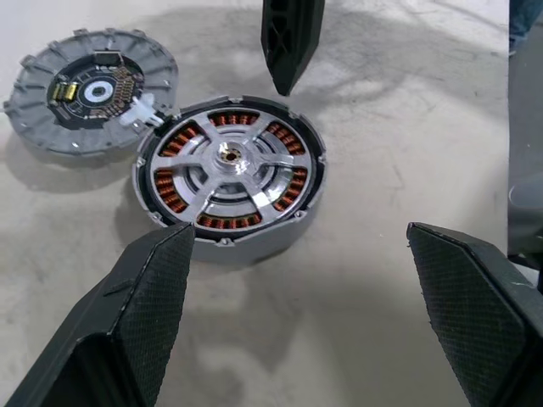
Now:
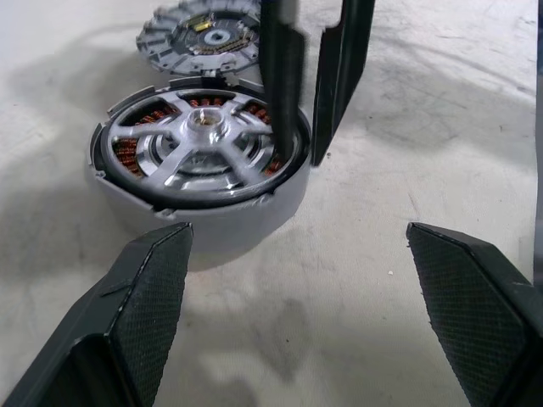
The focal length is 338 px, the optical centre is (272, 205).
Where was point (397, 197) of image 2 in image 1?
[383, 170]
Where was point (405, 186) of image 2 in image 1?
[389, 160]
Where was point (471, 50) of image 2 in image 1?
[444, 22]
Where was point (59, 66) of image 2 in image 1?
hidden
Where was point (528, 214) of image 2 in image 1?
[503, 170]
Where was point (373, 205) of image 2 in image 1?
[362, 180]
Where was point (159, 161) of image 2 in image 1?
moved
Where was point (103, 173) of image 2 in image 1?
moved
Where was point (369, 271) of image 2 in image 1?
[363, 237]
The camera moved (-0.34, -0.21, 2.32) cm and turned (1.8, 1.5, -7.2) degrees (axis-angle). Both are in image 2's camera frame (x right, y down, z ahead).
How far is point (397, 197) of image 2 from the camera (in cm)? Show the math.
Same point in image 1: (383, 170)
Lens distortion: small
Without the rotation = (383, 170) rotated by (-1.8, -1.5, 7.2) degrees = (376, 194)
Shift in x = 376 - 397 = -21 px
Pixels from centre = 376 - 272 = 104 px
Depth = (focal length * move right - pixels from centre * move ahead) / shift = (338 * (-0.34) - 104 * 2.32) / (-21) = (-114.92 - 241.28) / (-21) = -356.2 / (-21) = 17.0 cm
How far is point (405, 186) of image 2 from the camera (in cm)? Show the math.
Same point in image 1: (389, 160)
Lens distortion: small
Without the rotation = (389, 160) rotated by (-1.8, -1.5, 7.2) degrees = (383, 185)
Shift in x = 383 - 405 = -22 px
Pixels from centre = 383 - 272 = 111 px
Depth = (focal length * move right - pixels from centre * move ahead) / shift = (338 * (-0.34) - 111 * 2.32) / (-22) = (-114.92 - 257.52) / (-22) = -372.44 / (-22) = 16.9 cm
